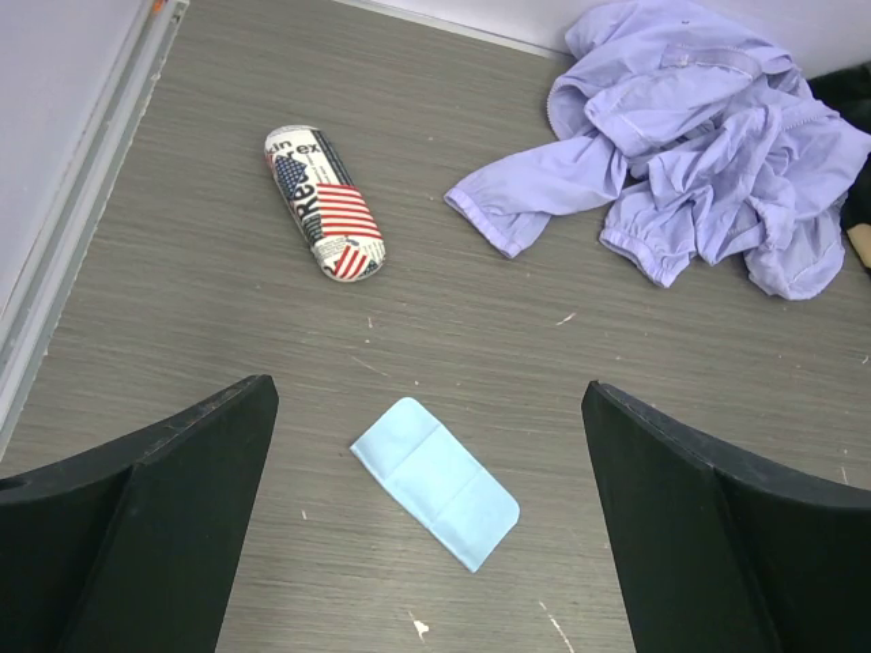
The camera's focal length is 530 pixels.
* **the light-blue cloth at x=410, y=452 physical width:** 2.6 inches
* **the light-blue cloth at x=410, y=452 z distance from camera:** 17.2 inches
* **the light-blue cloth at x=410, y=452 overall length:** 5.4 inches
